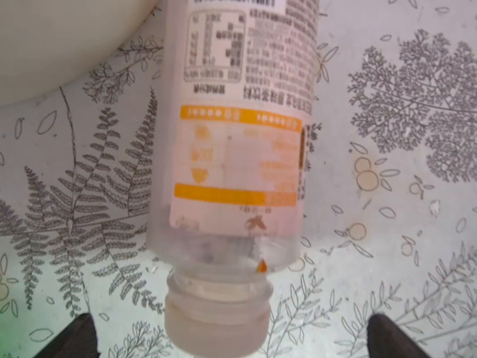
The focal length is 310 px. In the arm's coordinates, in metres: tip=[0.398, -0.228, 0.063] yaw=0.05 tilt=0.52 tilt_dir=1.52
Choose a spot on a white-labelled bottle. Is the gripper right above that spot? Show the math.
White-labelled bottle: pixel (235, 93)
Going straight down, the gripper lands at: (229, 319)
Gap right in the image ≈ 0.001 m
Gap up in the image ≈ 0.069 m
Image right, in the arm's axes = (cos(yaw), sin(yaw)) = (cos(0.05), sin(0.05)) = (0.999, 0.050)
Image up, in the arm's axes = (-sin(yaw), cos(yaw)) = (-0.050, 0.999)
Move = gap right · image right + gap up · image up = 0.001 · (0.999, 0.050) + 0.069 · (-0.050, 0.999) = (-0.002, 0.069) m
Target = tip + move = (0.398, -0.228) + (-0.002, 0.069) = (0.396, -0.159) m
Distance to move = √((-0.002)² + 0.069²) = 0.069 m
Lined up (within 0.02 m)? 0.069 ≥ 0.02, so no
